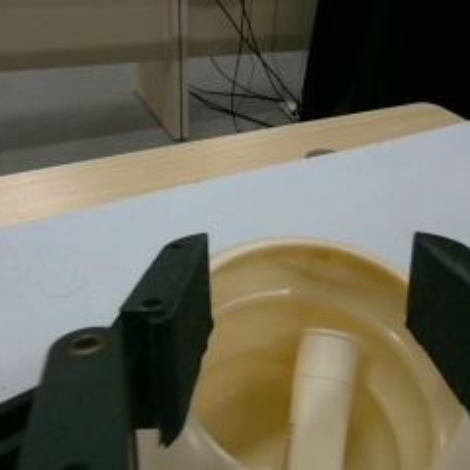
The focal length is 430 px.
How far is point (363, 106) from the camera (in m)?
1.335
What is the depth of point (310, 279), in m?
0.159
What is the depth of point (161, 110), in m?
1.823
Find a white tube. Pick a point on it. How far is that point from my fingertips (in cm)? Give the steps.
Where the fingertips would meet: pixel (312, 263), depth ≈ 11.4 cm
White tube: pixel (322, 392), depth ≈ 15.4 cm
Ahead = object depth − fingertip depth = 15.4 − 11.4 = 4.0 cm
Right of the fingertips ≈ 0.7 cm
Down from the fingertips ≈ 5.0 cm
Straight-line distance = √(ahead² + right² + down²) = √(4.0² + 0.7² + 5.0²) = 6.4 cm
